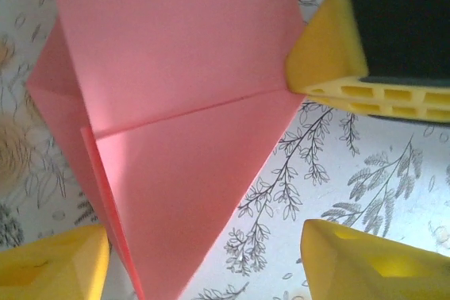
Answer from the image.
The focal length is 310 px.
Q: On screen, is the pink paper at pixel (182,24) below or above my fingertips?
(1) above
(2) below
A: (1) above
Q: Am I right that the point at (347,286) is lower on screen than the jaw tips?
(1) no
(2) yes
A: (2) yes
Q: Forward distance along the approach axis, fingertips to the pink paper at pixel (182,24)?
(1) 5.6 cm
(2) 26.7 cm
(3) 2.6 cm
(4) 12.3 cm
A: (1) 5.6 cm
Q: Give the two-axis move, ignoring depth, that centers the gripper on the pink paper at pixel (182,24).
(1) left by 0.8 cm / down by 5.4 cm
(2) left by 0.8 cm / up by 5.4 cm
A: (2) left by 0.8 cm / up by 5.4 cm
